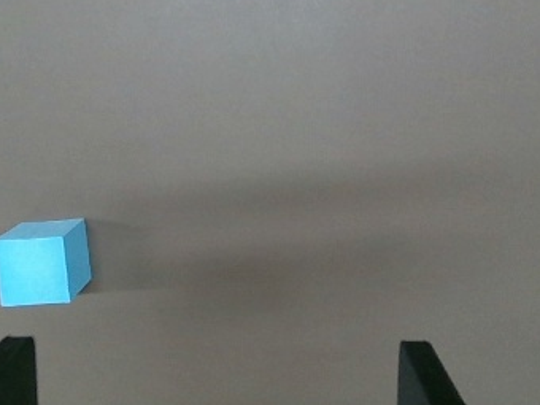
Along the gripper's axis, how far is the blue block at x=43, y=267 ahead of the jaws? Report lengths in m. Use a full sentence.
In the pointing direction, the distance still to close between the jaws and the blue block at x=43, y=267 is 0.349 meters.
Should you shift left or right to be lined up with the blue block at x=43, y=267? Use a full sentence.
To grasp the blue block at x=43, y=267, the jaws have to slide left.
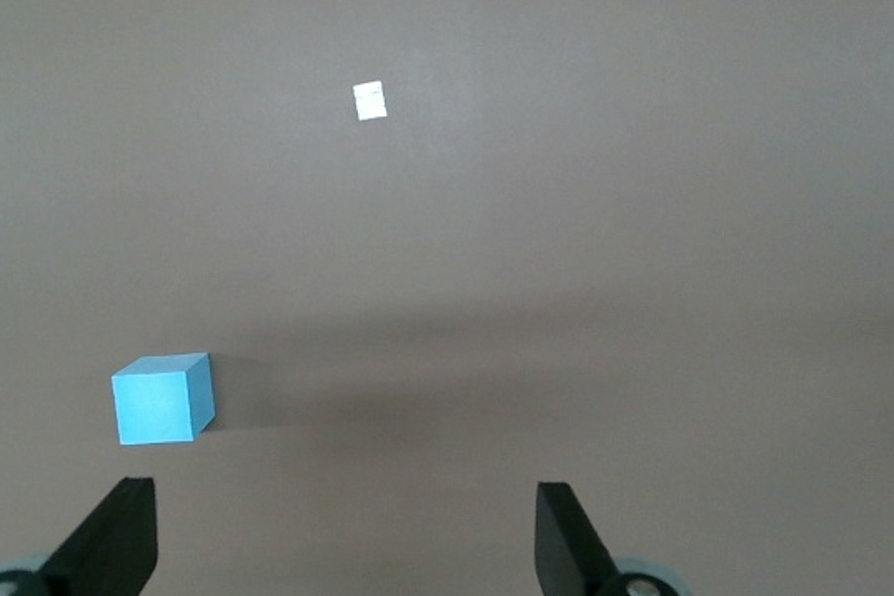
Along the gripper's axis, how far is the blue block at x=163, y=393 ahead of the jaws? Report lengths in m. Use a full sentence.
In the pointing direction, the distance still to close between the jaws and the blue block at x=163, y=393 is 0.349 meters.
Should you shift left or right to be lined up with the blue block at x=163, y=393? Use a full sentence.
To grasp the blue block at x=163, y=393, the jaws have to slide left.
